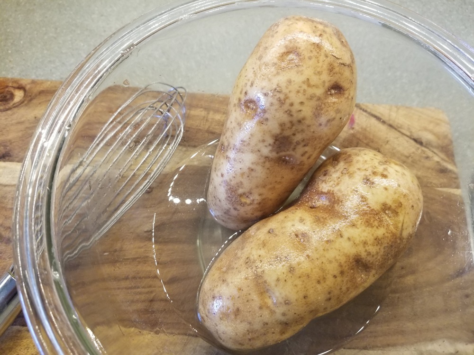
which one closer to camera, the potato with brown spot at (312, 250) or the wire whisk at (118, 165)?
the potato with brown spot

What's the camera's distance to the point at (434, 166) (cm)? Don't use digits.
thirty-nine centimetres

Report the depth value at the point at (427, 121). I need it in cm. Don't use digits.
forty centimetres

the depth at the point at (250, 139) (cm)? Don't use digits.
thirty-two centimetres

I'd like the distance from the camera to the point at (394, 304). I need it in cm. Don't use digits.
thirty-six centimetres

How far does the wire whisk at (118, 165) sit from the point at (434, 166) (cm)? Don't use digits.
twenty-one centimetres

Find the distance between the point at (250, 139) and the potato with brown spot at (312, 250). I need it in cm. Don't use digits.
seven centimetres

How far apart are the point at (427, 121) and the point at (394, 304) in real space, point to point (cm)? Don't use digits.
twelve centimetres

